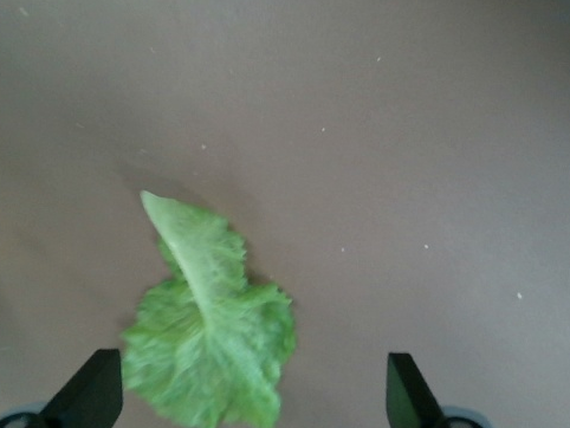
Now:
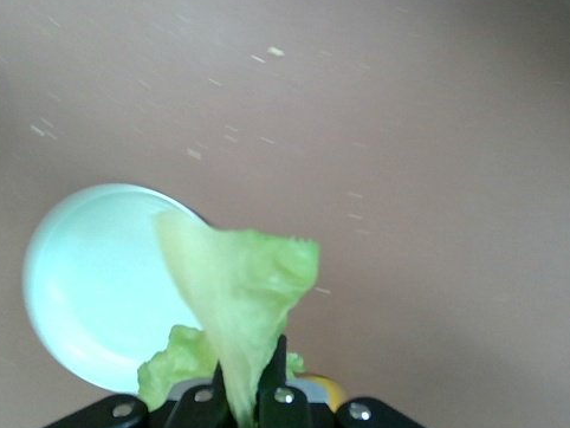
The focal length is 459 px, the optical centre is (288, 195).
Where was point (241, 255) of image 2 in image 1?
moved
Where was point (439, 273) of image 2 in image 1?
[126, 95]
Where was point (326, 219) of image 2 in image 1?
out of view
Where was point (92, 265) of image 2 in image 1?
out of view
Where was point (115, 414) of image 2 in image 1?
on the gripper
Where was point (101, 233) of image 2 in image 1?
out of view
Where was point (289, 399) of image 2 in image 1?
on the gripper
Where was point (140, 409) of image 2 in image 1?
on the gripper
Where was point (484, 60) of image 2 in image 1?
out of view
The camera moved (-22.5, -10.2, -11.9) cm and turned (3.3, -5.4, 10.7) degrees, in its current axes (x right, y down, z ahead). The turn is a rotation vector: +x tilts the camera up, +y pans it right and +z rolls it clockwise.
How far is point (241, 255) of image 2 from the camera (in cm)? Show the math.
Same point in image 1: it moved, so can't triangulate
Estimated depth ≈ 15.6 cm
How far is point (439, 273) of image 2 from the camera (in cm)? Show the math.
Same point in image 1: (126, 95)
Lens distortion: small
With the camera's turn undone = (126, 95) rotated by (-3.3, 5.4, -10.7) degrees = (162, 151)
Disparity in x = 162 - 439 = -277 px
Pixels from centre = 162 - 288 = -126 px
Depth = (focal length × move right - pixels from centre × move ahead) / disparity = (459 × (-22.5) - (-126) × (-11.9)) / (-277) = (-10327.5 - 1499.4) / (-277) = -11826.9 / (-277) = 42.7 cm
